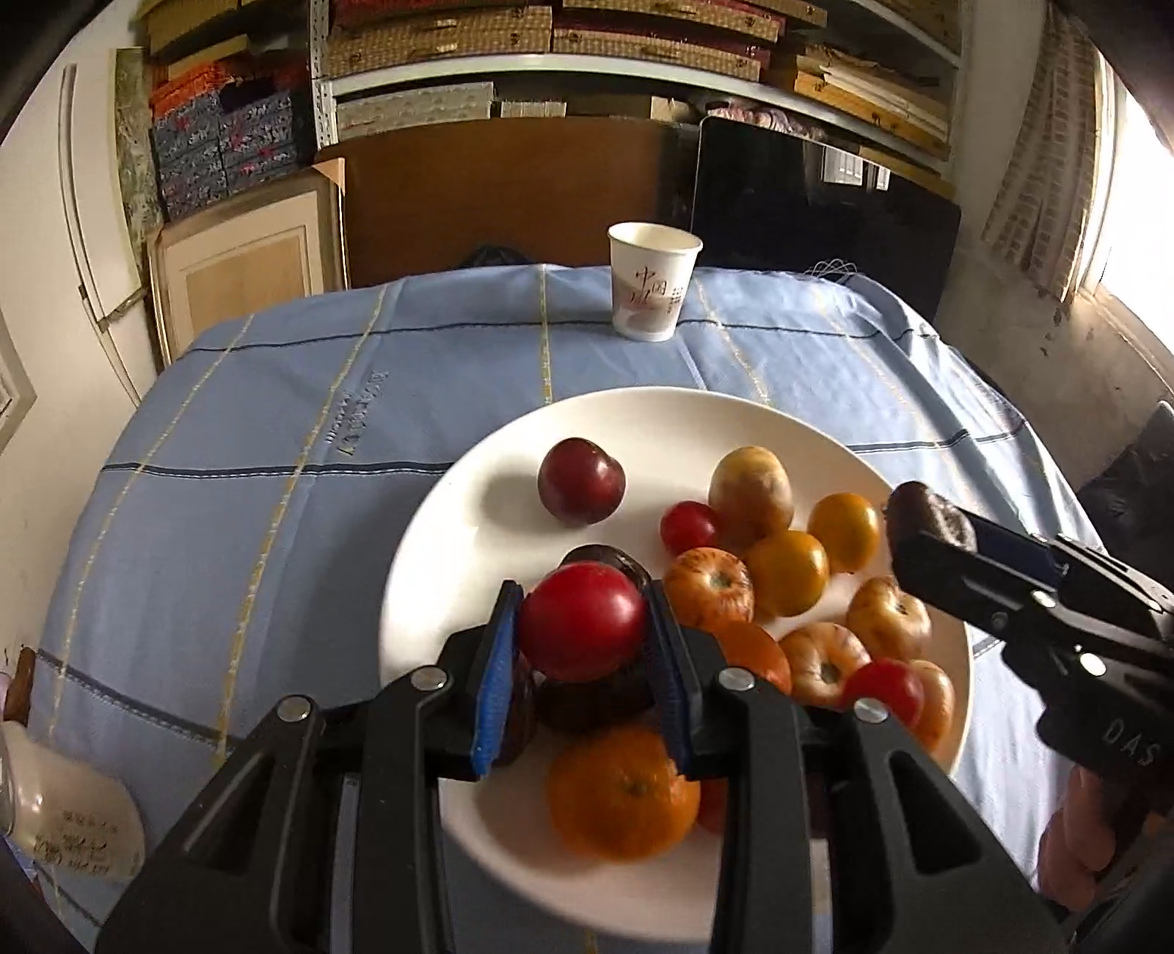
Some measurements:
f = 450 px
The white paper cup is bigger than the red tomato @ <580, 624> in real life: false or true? true
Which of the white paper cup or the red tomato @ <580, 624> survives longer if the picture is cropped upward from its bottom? the white paper cup
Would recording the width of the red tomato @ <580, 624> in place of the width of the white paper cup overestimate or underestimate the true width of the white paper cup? underestimate
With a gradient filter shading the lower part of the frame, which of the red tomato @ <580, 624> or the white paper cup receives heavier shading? the red tomato
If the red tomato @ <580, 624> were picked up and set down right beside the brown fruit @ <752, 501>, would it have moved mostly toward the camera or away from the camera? away from the camera
